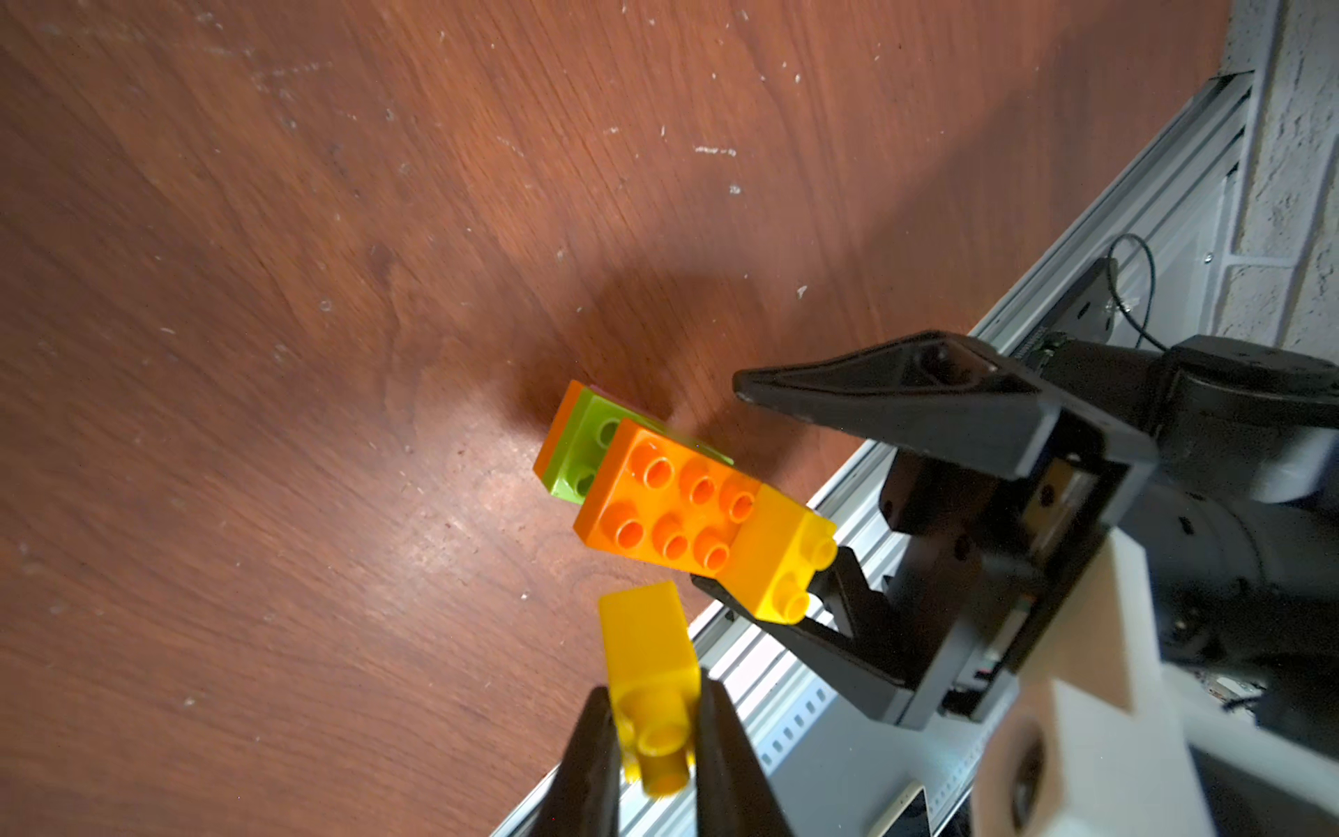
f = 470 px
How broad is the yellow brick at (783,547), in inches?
About 1.0 inches, judging by the image.

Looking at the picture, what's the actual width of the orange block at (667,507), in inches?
About 1.2 inches.

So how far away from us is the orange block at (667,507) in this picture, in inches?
Around 5.1 inches.

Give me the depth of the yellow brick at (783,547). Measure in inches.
Approximately 5.3 inches.

